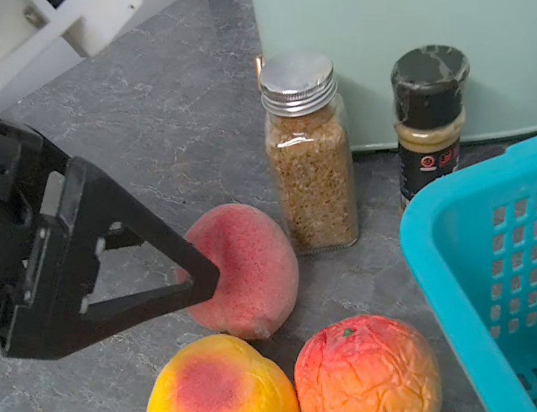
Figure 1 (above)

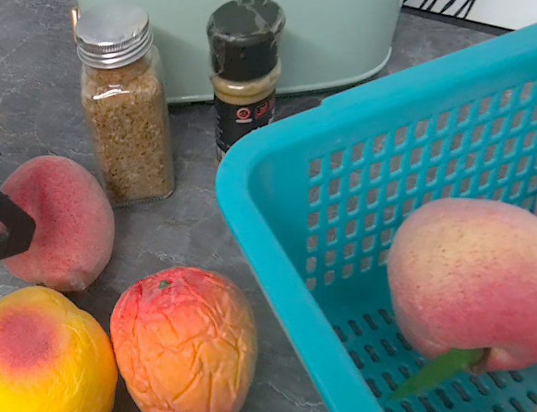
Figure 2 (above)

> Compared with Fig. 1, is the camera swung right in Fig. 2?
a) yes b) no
a
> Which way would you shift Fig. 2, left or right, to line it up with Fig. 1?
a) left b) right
b
